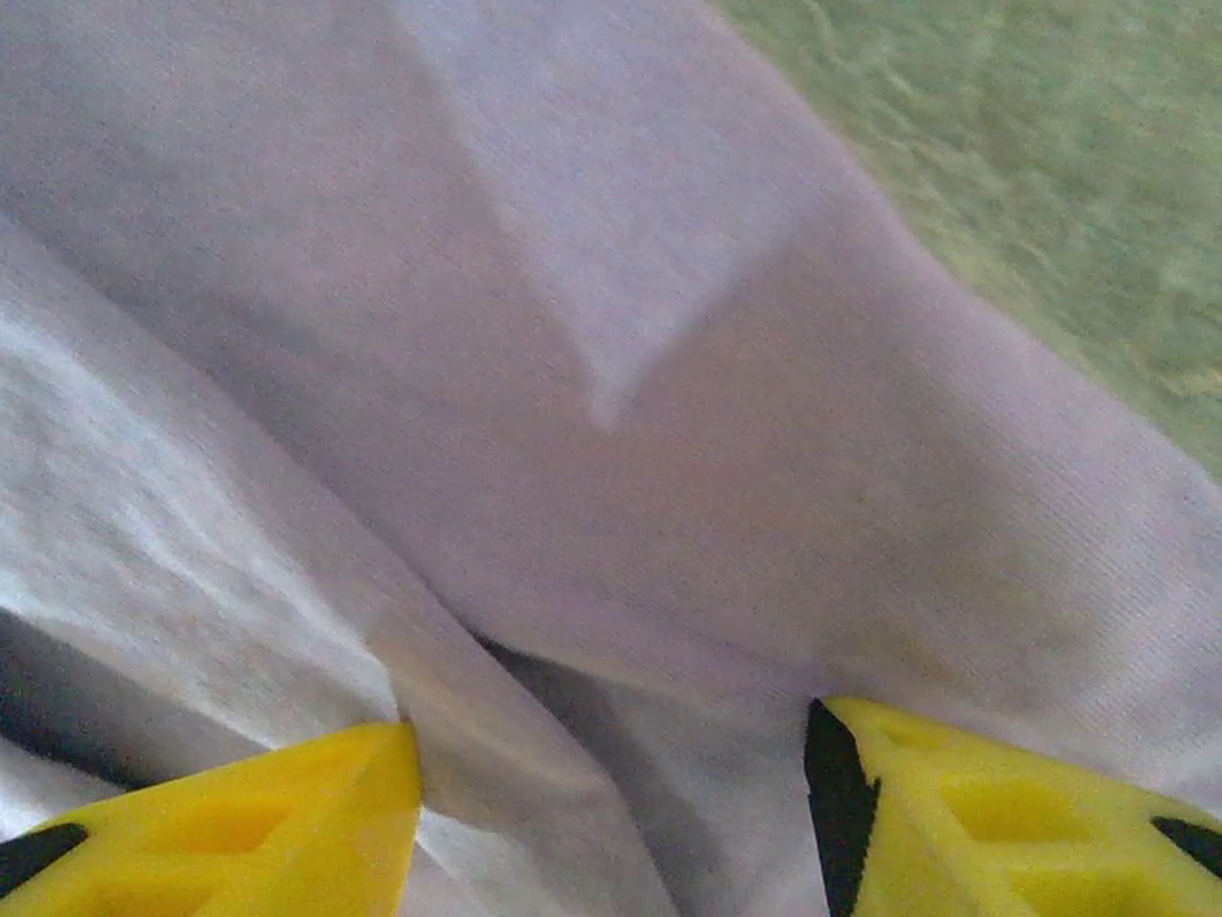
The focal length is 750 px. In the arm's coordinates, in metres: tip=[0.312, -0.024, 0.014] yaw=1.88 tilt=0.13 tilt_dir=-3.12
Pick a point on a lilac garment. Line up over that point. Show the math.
Lilac garment: pixel (451, 323)
Spot straight below the gripper: (610, 716)
Offset right in the picture ≈ -0.016 m
Offset up in the picture ≈ 0.051 m
Picture right, in the arm's axes = (cos(yaw), sin(yaw)) = (cos(1.88), sin(1.88)) = (-0.304, 0.953)
Picture up, in the arm's axes = (-sin(yaw), cos(yaw)) = (-0.953, -0.304)
Move = offset right × picture right + offset up × picture up = -0.016 × (-0.304, 0.953) + 0.051 × (-0.953, -0.304) = (-0.044, -0.031) m
New position = tip + move = (0.312, -0.024) + (-0.044, -0.031) = (0.268, -0.055) m
Length of the move = √((-0.044)² + (-0.031)²) = 0.054 m
Lined up before moving (within 0.02 m)? 0.054 ≥ 0.02, so no
